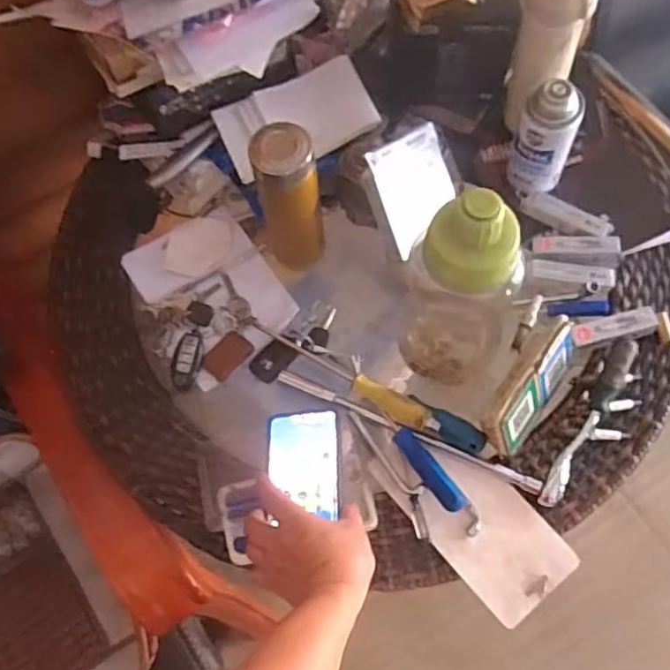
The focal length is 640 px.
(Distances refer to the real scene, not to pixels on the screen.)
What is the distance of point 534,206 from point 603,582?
0.901 metres

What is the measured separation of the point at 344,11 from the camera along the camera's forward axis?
88.8 centimetres

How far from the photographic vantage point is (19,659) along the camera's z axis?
86.8cm

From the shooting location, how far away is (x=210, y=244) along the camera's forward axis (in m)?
0.839

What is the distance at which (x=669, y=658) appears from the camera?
4.128ft

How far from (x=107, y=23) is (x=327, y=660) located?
67.3 cm

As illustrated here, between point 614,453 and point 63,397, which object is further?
point 63,397

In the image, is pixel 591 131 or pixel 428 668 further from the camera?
pixel 428 668

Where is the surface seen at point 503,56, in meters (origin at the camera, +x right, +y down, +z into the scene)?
(0.200, -0.327, 0.788)

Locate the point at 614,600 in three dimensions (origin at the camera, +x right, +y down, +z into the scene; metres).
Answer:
(0.585, 0.556, 1.300)

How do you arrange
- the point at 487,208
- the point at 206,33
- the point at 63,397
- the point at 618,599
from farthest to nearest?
the point at 618,599 → the point at 63,397 → the point at 206,33 → the point at 487,208

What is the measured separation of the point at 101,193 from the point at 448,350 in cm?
49.4

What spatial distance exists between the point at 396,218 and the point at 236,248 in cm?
21.9

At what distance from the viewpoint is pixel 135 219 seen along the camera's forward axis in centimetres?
84.9

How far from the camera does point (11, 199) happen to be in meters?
1.020

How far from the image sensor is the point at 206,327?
782 millimetres

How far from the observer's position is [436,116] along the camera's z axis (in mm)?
839

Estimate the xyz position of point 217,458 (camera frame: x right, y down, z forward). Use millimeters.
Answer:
(-130, 138, 704)

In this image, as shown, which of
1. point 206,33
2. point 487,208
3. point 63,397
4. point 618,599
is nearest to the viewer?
point 487,208

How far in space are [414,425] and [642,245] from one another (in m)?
0.367

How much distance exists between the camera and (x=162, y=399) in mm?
756

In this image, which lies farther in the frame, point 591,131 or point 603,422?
point 591,131

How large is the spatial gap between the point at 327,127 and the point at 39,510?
0.674m
